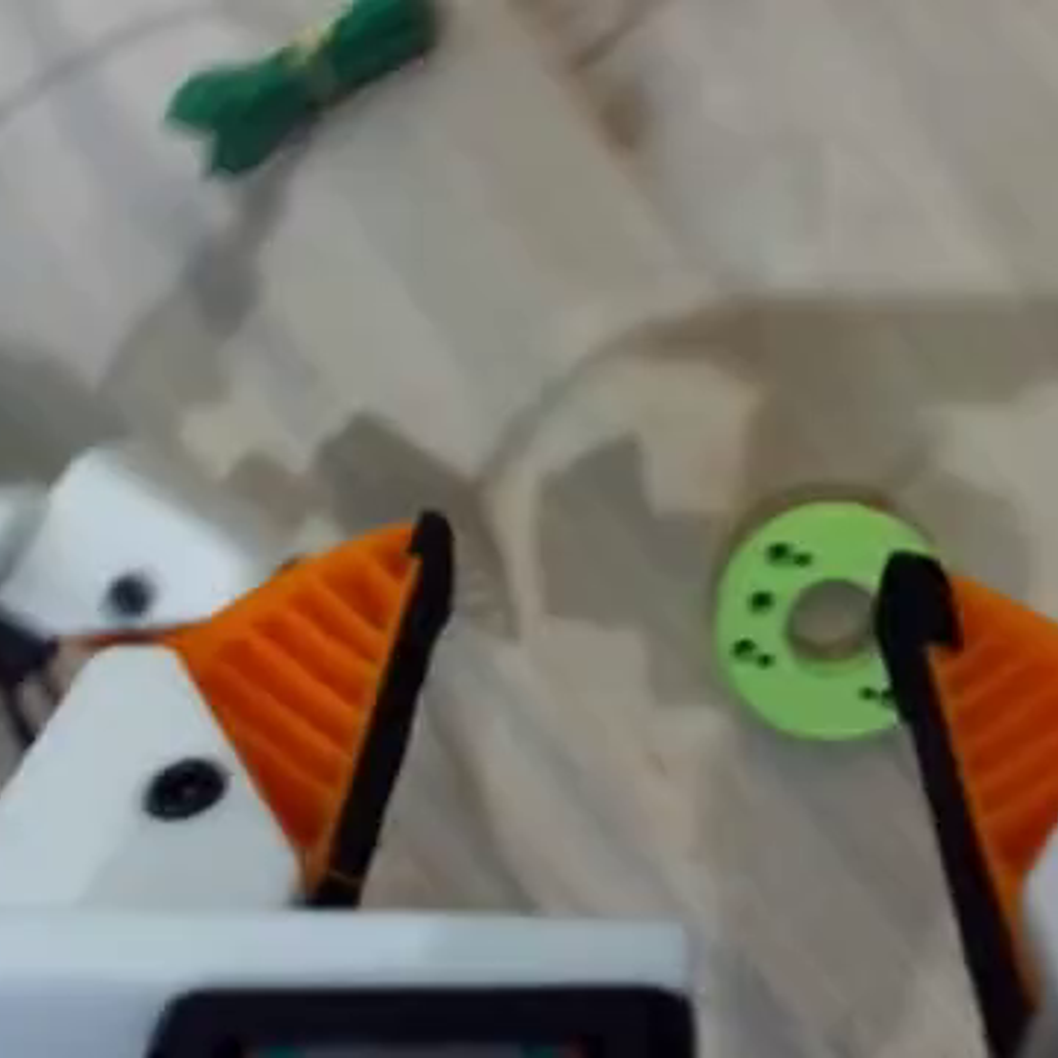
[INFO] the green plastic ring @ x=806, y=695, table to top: 2 centimetres
